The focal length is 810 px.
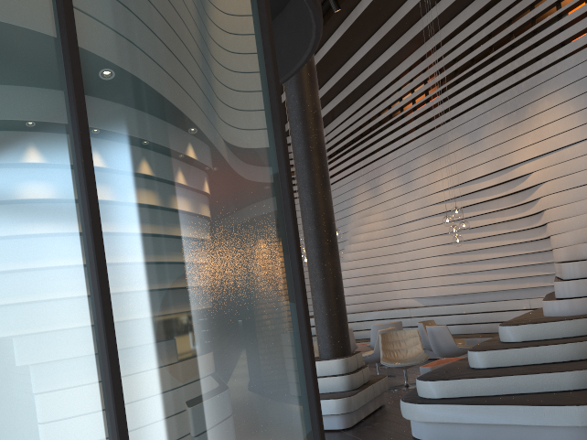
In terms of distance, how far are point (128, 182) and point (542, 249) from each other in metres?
10.8

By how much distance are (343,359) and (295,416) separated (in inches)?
263

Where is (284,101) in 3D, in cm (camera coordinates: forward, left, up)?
(1847, 18, 265)

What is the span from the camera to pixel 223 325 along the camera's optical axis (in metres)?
1.92

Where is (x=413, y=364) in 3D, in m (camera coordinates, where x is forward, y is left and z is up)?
(10.57, -1.60, -1.92)

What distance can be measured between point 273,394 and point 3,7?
1066 millimetres

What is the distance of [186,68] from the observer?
77.5 inches

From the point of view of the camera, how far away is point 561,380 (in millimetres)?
6566

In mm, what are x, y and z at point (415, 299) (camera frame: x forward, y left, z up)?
(15248, -2334, -1520)

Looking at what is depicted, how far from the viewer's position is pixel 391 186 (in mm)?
15853

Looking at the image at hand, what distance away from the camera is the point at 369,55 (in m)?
15.0

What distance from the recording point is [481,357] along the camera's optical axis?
7.36 metres

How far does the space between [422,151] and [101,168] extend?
1286 centimetres

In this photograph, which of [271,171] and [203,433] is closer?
[203,433]

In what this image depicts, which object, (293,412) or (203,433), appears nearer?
(203,433)

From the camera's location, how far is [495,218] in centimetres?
1256

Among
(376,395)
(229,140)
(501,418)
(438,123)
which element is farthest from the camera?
(438,123)

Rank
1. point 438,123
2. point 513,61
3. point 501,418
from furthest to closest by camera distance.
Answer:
1. point 438,123
2. point 513,61
3. point 501,418

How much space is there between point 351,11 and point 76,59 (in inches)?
485

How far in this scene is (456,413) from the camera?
6.71 m

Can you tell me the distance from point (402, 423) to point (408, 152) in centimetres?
763

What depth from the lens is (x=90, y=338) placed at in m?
1.69

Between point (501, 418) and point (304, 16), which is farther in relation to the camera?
point (501, 418)
